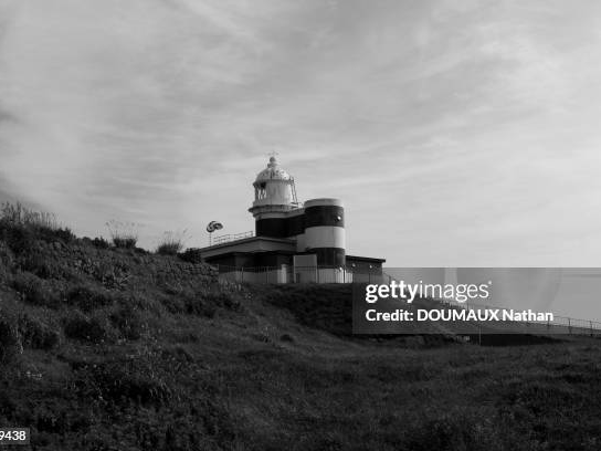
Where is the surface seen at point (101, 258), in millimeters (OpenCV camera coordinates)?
(-7538, 1234, 24995)

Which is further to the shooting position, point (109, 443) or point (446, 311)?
point (446, 311)

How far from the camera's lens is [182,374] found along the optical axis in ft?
49.4

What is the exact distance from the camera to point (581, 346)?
24530mm

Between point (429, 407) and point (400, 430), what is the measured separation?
1.83m

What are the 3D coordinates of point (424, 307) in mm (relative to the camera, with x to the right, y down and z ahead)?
(6913, 4583, 37033)

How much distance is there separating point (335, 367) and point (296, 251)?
25.0m

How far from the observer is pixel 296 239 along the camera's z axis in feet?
151

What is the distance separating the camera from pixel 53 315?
56.3 feet

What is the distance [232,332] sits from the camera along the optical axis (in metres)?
23.5

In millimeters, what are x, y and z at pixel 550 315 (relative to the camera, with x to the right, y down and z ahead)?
(13049, 4699, 34802)

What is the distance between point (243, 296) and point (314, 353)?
9351 mm

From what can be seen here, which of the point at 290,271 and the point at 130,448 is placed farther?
the point at 290,271

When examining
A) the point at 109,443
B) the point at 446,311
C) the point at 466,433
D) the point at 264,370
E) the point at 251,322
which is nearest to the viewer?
the point at 109,443

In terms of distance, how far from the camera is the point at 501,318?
34.2m

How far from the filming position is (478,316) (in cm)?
3494

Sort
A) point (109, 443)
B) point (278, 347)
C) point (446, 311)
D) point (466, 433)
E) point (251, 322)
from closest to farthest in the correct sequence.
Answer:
point (109, 443)
point (466, 433)
point (278, 347)
point (251, 322)
point (446, 311)

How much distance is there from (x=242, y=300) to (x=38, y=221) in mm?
9953

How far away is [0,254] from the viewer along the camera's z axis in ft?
66.0

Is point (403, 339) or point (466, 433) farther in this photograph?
point (403, 339)

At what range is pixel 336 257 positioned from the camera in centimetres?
4269

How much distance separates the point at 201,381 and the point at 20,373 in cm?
399

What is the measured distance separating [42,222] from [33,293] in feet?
24.3
